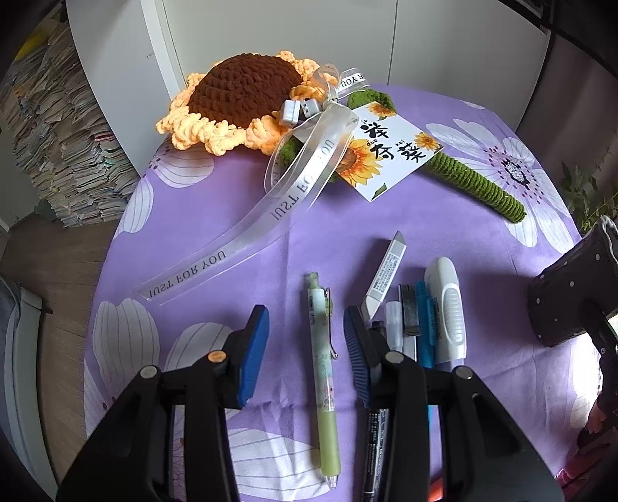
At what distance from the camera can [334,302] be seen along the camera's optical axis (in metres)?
0.14

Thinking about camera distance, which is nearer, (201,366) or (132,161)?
(201,366)

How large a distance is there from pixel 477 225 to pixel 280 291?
17.6 centimetres

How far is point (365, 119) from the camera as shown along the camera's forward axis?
0.19 m

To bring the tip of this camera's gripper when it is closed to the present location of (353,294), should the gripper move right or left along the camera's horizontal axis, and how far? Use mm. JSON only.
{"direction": "right", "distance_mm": 27}

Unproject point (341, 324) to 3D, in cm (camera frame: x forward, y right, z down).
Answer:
(13.8, 1.9, 4.3)

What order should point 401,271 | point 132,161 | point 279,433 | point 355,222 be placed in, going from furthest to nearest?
point 132,161 > point 355,222 > point 401,271 > point 279,433

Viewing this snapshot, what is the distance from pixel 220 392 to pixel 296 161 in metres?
0.13

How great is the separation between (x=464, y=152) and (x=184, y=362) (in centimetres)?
34.4

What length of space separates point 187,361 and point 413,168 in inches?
8.54

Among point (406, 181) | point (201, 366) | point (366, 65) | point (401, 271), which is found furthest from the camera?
point (366, 65)

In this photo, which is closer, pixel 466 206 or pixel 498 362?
pixel 498 362

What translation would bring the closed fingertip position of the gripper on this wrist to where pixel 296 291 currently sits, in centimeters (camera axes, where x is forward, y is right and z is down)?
(1.9, -0.9, -1.0)

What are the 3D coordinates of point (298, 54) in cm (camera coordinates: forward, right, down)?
(40.6, -2.7, -45.8)

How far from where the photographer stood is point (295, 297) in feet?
0.48

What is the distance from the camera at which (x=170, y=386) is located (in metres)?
0.06

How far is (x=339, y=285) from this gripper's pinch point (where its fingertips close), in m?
0.03

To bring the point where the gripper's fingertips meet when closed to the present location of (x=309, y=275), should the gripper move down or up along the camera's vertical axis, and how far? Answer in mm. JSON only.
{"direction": "up", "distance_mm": 20}

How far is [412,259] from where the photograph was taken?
0.16 m

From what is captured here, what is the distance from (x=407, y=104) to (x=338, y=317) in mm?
319

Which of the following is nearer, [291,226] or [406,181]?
[291,226]

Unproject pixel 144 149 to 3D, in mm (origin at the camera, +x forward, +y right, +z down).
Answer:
(517, -482, -298)

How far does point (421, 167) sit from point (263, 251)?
16.2cm

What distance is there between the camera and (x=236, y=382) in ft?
0.22

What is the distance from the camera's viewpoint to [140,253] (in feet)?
0.55

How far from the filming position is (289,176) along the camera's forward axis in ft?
0.46

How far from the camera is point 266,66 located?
18.7 centimetres
